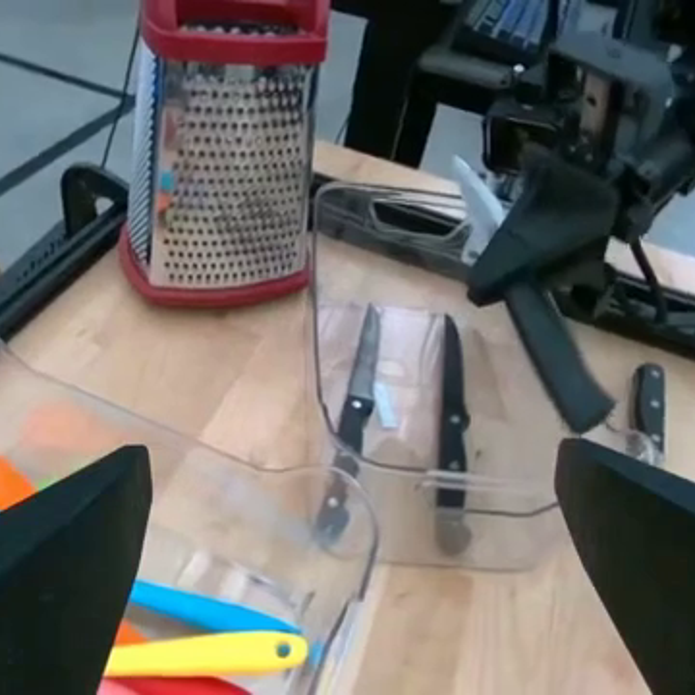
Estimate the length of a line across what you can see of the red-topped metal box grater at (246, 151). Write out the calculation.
True span ~ 12.5 cm
Opposite edges: (134, 143), (311, 157)
Span in the image = sqrt((311 - 134)**2 + (157 - 143)**2) = 178 px
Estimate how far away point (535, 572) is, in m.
0.371
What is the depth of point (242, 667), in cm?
26.8
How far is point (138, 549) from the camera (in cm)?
9.9
